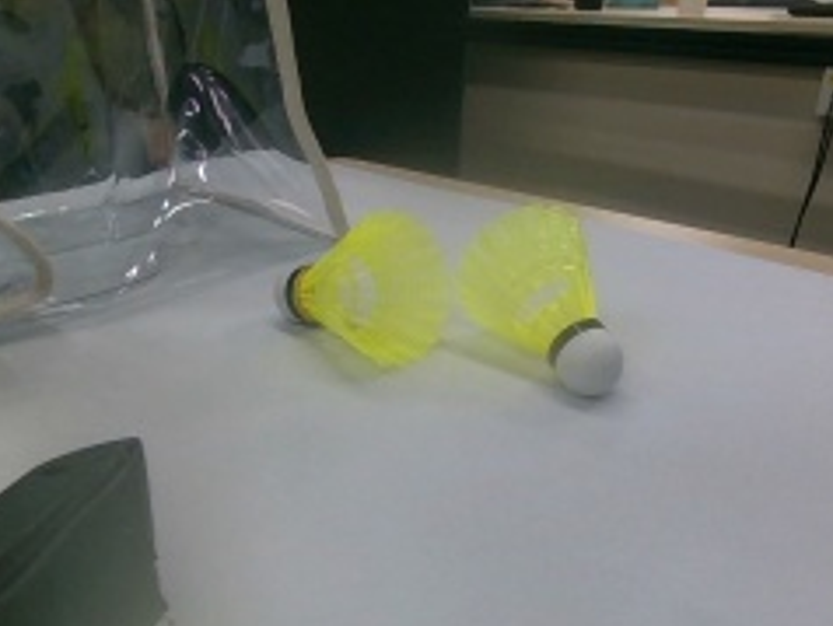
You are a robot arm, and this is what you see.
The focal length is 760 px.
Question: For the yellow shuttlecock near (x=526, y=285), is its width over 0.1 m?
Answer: No.

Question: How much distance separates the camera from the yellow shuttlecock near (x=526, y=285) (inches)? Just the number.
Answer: 12.2

